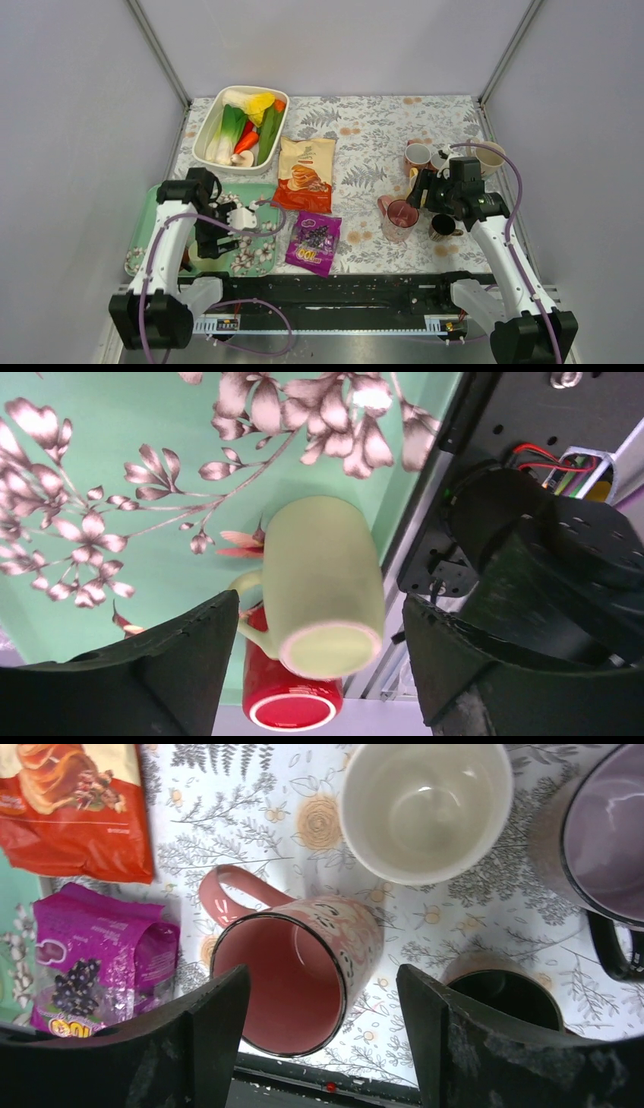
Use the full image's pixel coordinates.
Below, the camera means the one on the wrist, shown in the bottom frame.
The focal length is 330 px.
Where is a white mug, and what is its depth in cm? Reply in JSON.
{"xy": [426, 808], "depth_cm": 24.5}
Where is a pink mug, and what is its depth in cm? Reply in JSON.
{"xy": [304, 972], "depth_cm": 29.0}
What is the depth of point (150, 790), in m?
0.33
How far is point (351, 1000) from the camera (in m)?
0.18
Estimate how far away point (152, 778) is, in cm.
32.5
